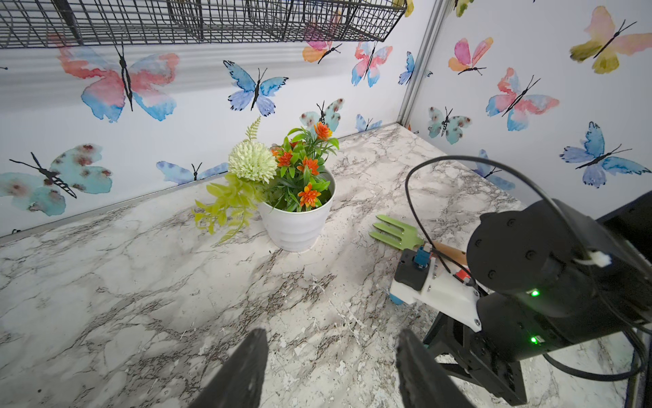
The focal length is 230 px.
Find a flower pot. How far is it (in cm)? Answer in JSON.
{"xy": [293, 228], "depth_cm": 34.3}
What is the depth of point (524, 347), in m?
0.19
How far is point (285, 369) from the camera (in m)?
0.29
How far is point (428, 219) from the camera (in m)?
0.52
